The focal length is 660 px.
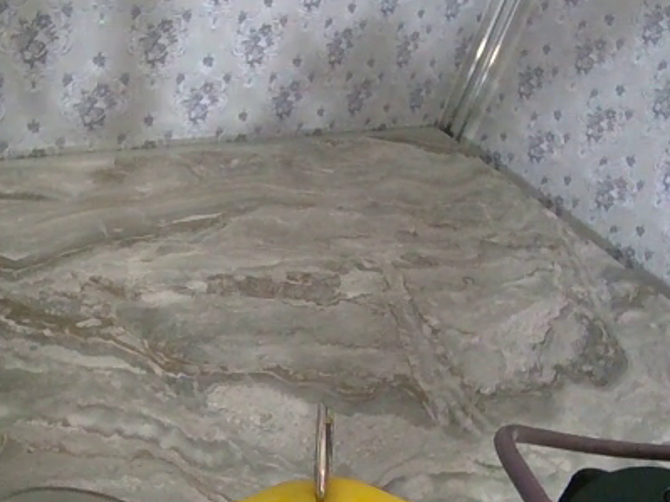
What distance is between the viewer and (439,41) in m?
0.881

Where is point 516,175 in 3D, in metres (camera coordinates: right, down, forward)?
(0.257, -0.107, 0.952)

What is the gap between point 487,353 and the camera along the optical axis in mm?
558

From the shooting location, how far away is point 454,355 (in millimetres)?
543

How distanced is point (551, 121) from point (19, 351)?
0.731 m

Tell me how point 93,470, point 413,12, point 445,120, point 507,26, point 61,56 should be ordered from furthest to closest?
point 445,120, point 507,26, point 413,12, point 61,56, point 93,470

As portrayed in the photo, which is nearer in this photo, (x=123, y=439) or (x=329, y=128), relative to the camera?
(x=123, y=439)

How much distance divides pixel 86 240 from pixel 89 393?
0.158m

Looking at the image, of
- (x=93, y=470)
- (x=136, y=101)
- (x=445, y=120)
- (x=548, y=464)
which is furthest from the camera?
(x=445, y=120)

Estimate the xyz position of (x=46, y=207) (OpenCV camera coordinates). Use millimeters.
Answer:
(-240, -36, 539)

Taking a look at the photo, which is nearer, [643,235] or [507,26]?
[643,235]

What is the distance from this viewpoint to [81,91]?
0.611 m

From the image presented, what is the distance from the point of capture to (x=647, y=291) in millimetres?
730

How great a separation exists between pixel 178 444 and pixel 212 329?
0.349ft

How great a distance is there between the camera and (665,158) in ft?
2.611

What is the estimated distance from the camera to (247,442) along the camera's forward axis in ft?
1.351

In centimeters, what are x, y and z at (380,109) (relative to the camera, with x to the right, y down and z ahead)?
(6.0, -18.8, 89.4)

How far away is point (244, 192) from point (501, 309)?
0.270 m

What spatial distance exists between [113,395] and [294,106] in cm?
47.4

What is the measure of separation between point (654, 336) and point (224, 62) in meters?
0.517

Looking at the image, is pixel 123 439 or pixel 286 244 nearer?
pixel 123 439

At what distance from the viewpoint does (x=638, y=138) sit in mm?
816

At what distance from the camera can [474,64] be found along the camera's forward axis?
93.9 cm
